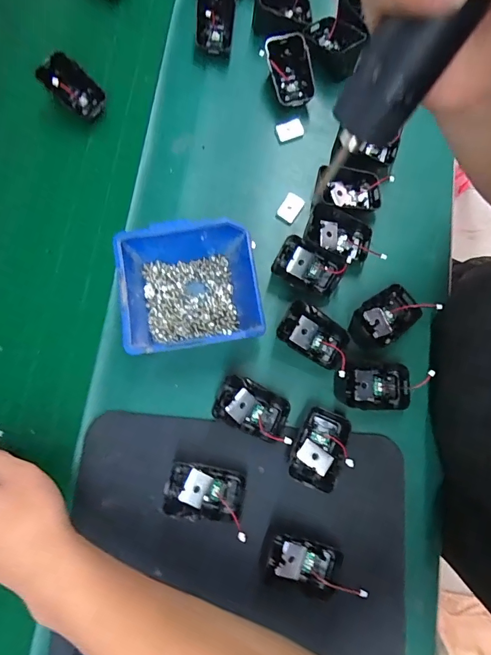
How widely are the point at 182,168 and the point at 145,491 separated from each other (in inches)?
13.15

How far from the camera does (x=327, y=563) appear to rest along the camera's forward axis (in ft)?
1.126

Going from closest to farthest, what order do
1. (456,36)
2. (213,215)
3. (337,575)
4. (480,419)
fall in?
(456,36) → (480,419) → (337,575) → (213,215)

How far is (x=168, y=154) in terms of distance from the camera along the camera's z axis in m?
0.437

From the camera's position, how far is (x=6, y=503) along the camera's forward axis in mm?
287

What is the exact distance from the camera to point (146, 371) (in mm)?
399

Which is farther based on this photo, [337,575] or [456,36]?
[337,575]

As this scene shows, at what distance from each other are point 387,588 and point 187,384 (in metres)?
0.250

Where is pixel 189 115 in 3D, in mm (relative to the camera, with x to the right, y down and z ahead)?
(-61, -235, 441)

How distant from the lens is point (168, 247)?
0.394m

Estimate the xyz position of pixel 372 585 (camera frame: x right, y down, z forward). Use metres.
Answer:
(0.107, 0.218, 0.336)

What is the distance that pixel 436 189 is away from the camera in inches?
14.91

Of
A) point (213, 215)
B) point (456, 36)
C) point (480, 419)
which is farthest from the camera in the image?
point (213, 215)

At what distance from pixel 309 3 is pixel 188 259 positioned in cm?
34.3

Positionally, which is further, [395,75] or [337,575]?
[337,575]

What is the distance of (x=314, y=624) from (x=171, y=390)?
23.0 centimetres

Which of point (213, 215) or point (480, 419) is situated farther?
point (213, 215)

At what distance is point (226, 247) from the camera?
0.400 meters

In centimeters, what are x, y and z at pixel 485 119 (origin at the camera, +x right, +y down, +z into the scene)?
(12.9, -11.1, 20.8)

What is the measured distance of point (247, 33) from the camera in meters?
0.466

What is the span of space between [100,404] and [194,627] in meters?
0.204

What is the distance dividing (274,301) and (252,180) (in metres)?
0.144

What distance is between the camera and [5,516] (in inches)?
10.92
